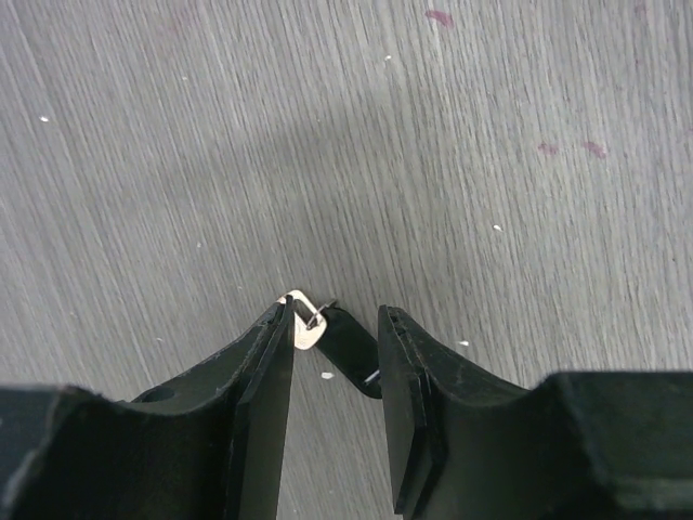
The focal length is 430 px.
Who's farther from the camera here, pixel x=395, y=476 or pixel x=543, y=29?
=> Pixel x=543, y=29
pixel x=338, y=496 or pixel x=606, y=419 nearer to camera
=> Pixel x=606, y=419
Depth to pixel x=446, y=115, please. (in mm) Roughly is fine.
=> Roughly 158 mm
